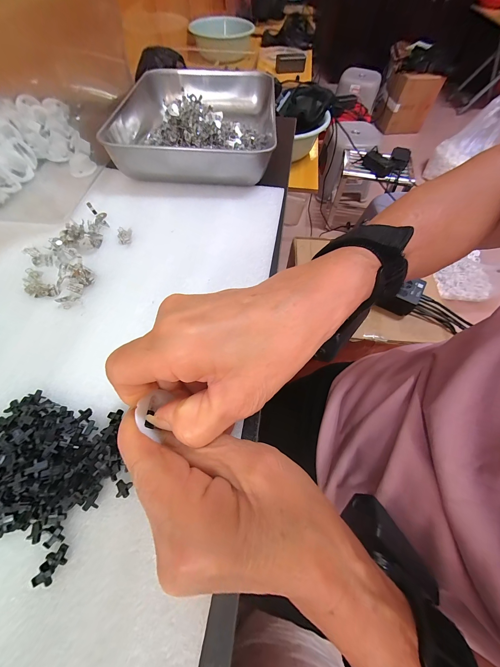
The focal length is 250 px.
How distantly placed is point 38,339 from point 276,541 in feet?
0.751

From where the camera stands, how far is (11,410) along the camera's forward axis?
17.5cm

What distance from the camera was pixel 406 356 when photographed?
0.298 meters

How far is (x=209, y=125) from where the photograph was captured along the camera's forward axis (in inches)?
11.35

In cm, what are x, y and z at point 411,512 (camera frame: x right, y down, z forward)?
(13.5, 14.9, 20.4)

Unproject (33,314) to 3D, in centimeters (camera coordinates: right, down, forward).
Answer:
(-19.0, -1.7, 21.5)

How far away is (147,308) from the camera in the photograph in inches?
8.77

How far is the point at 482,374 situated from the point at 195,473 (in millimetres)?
213

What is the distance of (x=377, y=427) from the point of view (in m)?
0.252

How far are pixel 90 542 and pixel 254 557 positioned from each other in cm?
11.2

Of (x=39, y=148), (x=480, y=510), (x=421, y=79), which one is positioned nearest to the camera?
(x=480, y=510)

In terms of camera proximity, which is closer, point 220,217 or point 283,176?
point 220,217

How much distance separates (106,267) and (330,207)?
1.586m

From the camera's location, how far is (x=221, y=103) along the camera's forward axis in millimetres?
397

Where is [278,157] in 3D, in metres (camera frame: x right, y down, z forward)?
(0.051, -0.308, 0.429)

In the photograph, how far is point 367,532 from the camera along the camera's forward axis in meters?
0.168

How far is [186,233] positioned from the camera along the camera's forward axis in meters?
0.264

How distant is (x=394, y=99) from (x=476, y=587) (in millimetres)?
2582

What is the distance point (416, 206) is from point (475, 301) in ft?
4.357

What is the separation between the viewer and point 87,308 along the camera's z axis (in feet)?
0.718

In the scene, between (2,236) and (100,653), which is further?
(2,236)

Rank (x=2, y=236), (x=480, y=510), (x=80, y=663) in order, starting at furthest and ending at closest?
(x=2, y=236)
(x=480, y=510)
(x=80, y=663)

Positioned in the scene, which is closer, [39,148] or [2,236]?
[2,236]
